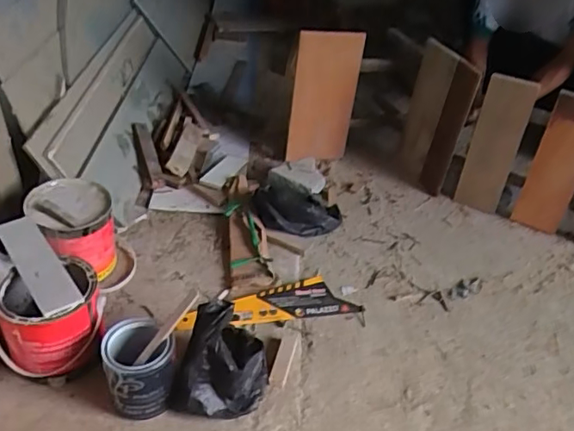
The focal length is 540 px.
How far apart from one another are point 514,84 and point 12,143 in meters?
1.104

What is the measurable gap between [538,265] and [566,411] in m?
0.397

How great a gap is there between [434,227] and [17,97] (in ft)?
3.252

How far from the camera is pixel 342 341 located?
3.401 feet

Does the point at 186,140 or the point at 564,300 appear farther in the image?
the point at 186,140

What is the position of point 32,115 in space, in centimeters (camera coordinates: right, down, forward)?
(-52.7, -20.6, 115.2)

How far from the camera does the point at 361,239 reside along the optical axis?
128.1cm

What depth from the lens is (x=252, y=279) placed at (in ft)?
3.686

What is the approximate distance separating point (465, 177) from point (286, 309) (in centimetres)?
65.2

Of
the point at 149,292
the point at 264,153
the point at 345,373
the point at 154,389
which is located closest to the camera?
the point at 154,389

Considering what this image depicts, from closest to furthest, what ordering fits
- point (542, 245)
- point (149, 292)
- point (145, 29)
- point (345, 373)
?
point (345, 373) → point (149, 292) → point (542, 245) → point (145, 29)

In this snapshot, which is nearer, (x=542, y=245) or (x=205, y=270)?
(x=205, y=270)

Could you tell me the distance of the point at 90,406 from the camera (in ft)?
2.938

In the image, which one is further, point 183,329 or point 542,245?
point 542,245

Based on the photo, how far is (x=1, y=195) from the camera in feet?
3.524

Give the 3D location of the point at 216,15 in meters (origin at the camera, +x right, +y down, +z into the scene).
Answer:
(-0.296, -0.842, 2.297)

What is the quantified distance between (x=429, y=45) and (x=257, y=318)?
901 mm

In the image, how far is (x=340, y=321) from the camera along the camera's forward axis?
1.072m

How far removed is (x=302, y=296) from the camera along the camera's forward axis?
1.103m

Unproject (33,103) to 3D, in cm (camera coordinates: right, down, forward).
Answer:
(-53.5, -23.6, 117.7)

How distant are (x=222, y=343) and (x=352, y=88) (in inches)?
30.79

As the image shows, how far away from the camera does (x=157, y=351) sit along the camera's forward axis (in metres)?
0.861

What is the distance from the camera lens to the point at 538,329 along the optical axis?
3.581 feet
